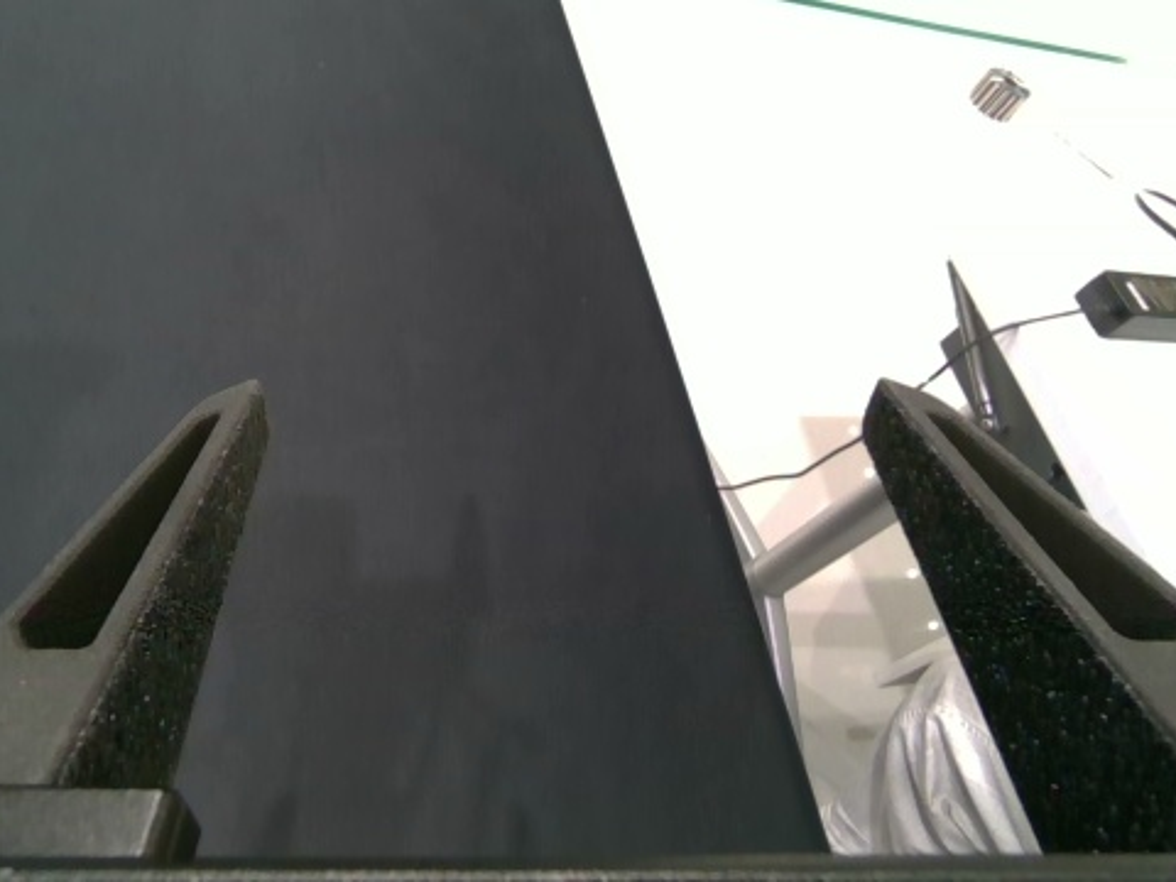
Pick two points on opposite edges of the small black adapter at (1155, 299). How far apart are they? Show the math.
True span ~ 5.3 cm
Edges: (1152, 339), (1158, 275)
Span in pixels = sqrt((1158 - 1152)**2 + (339 - 275)**2) = 64 px
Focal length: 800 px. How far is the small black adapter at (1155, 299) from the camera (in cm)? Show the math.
Depth = focal length * true span / span in pixels = 800 * 5.3 / 64 = 66.2 cm
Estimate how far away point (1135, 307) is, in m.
0.630
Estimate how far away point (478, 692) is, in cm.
36.8
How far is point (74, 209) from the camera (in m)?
0.449
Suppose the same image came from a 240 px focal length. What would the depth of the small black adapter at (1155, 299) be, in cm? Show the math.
Depth = focal length * true span / span in pixels = 240 * 5.3 / 64 = 19.9 cm
